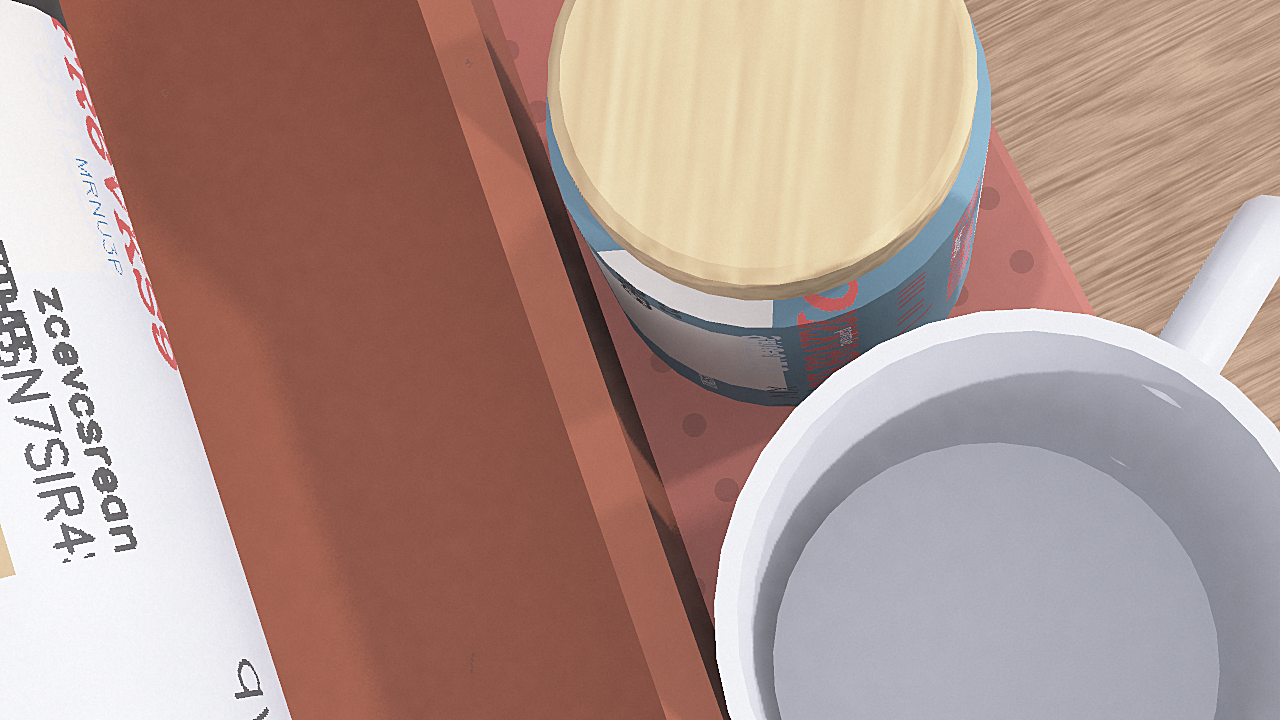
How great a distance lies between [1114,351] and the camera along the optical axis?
13.18 inches

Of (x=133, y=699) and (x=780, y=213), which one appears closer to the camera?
(x=133, y=699)

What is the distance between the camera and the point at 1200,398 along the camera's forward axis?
0.334 meters

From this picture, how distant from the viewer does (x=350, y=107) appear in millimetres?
459

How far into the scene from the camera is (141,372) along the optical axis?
34.5 cm

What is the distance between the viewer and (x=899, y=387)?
1.168ft

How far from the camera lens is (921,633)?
0.431m

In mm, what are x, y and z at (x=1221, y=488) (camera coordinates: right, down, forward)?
(86, 19, 368)

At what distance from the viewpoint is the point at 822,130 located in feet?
1.145

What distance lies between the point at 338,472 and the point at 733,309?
11.1 centimetres

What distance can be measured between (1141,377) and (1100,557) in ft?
0.304

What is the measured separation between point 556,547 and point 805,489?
0.248 feet

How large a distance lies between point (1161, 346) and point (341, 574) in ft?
0.563

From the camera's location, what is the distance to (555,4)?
1.515ft

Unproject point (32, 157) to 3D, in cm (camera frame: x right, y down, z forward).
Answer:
(-8.3, -2.8, 34.2)

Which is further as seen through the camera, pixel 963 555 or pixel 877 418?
pixel 963 555

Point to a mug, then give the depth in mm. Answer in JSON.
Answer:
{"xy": [1020, 522], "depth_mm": 433}

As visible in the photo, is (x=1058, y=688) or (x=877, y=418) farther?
(x=1058, y=688)
